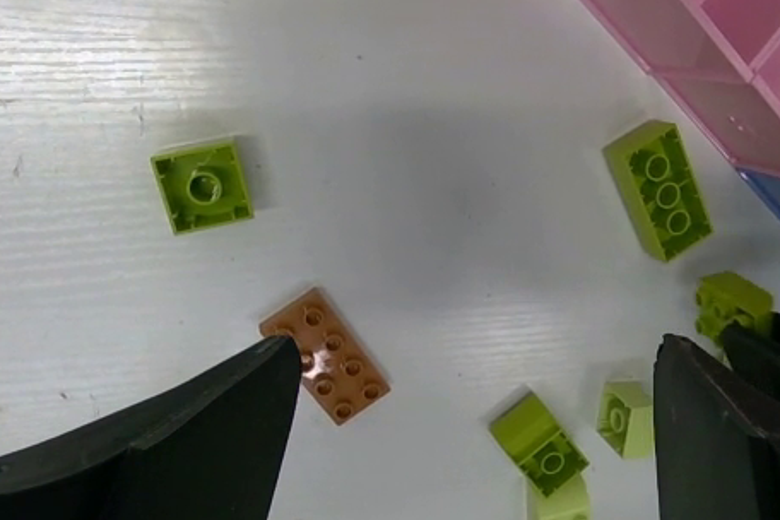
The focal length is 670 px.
* **estimated width of the square lime plastic brick at (200, 180):** 3.1 cm
* **farther of the thin orange-brown plastic brick at (342, 377) and the square lime plastic brick at (200, 180):** the thin orange-brown plastic brick
